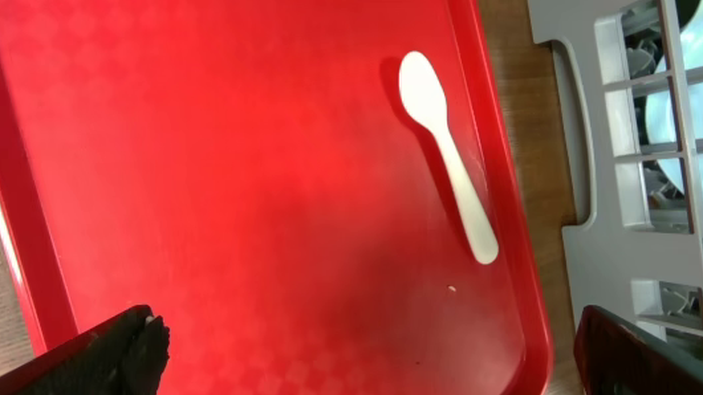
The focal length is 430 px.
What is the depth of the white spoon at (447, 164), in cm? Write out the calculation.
Actual span: about 15.6 cm
Opposite edges: (407, 54), (483, 262)
Span in pixels = sqrt((483 - 407)^2 + (262 - 54)^2) = 221 px
Distance from the camera = focal length * actual span / span in pixels = 430 * 15.6 / 221 = 30.4 cm
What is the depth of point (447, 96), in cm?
31.3
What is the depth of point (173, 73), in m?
0.242
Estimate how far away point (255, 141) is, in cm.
25.8
